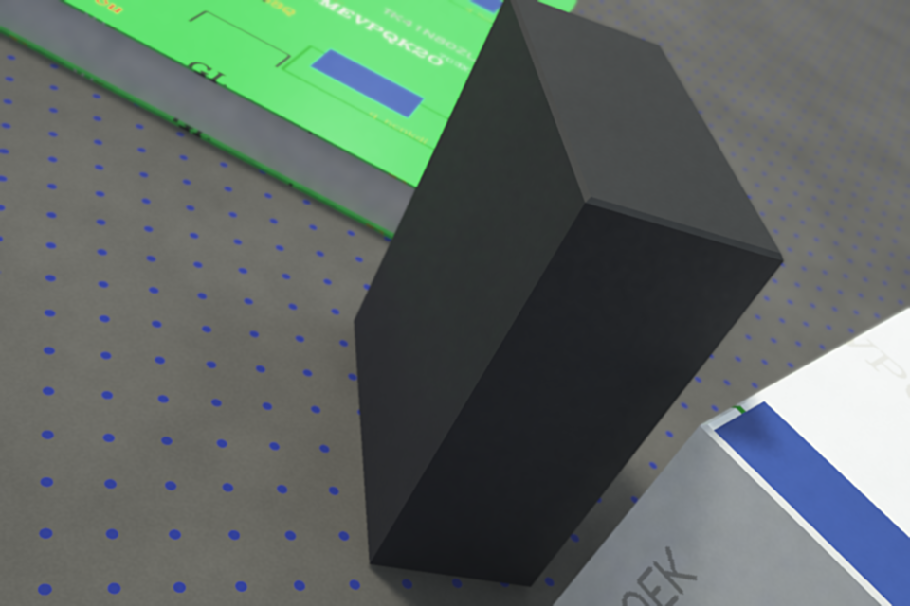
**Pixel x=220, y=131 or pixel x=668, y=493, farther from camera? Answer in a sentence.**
Pixel x=220, y=131 is farther.

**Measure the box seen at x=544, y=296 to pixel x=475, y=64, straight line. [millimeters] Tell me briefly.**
Straight line: 75 millimeters.

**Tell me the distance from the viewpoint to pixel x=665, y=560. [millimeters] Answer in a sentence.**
The camera is 187 millimeters from pixel x=665, y=560.

